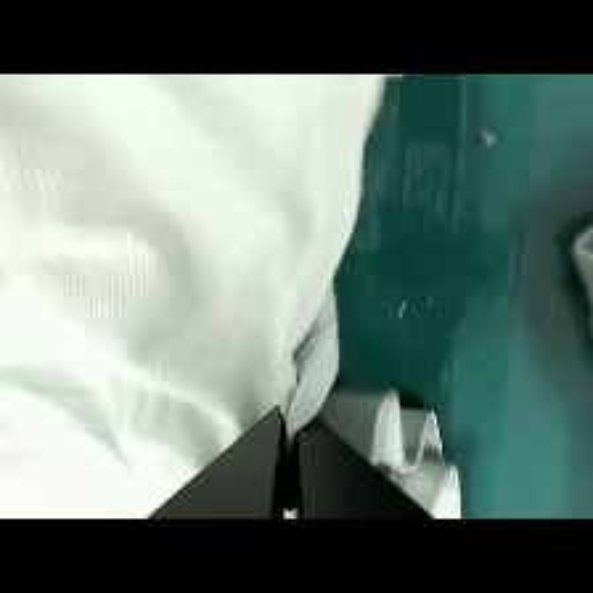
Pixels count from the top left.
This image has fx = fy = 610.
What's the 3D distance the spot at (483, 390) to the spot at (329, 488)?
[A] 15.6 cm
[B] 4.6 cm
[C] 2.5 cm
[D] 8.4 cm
[A]
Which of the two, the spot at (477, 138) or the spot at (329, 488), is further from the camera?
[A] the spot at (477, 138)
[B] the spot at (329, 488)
[A]
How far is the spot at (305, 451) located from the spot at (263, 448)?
1.0 cm.
